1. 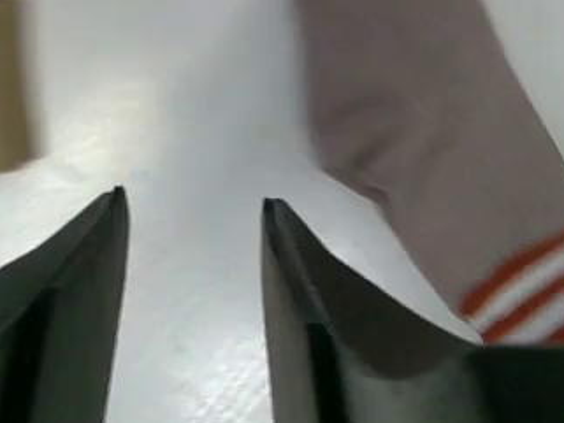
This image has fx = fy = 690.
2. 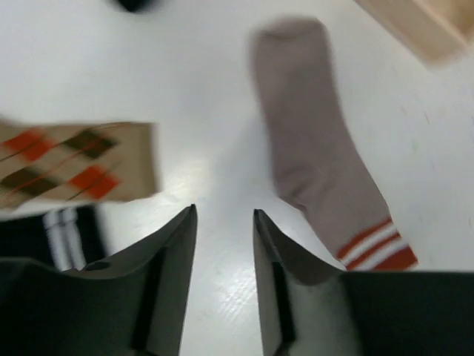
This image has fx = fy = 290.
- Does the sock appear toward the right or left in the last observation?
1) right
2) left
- 1
